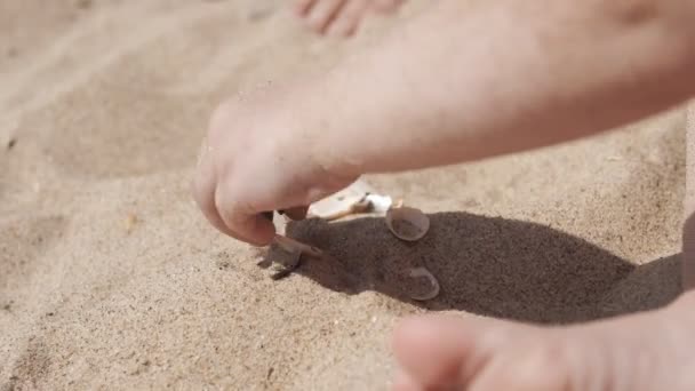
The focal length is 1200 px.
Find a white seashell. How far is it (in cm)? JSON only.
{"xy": [341, 201], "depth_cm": 53.8}
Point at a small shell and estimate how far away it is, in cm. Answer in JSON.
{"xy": [297, 247], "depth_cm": 49.1}
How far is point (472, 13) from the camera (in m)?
0.40
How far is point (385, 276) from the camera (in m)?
0.48
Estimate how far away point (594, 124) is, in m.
0.39
